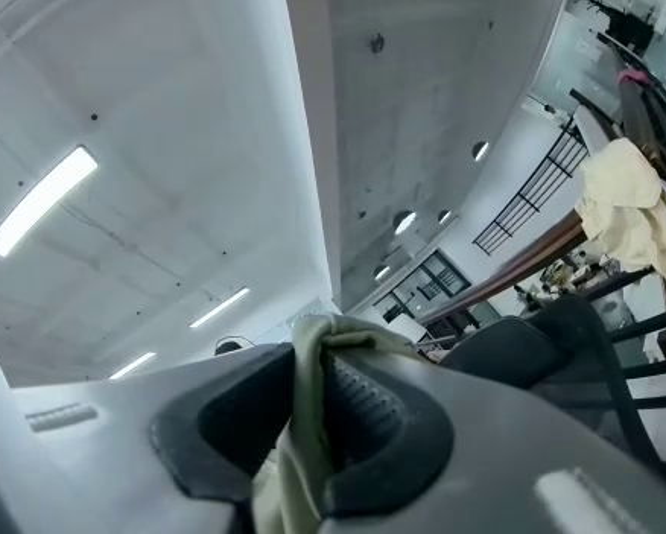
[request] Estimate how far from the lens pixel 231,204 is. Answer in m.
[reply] 3.04
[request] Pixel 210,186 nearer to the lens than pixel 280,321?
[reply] yep
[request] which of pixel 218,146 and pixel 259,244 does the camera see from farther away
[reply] pixel 259,244
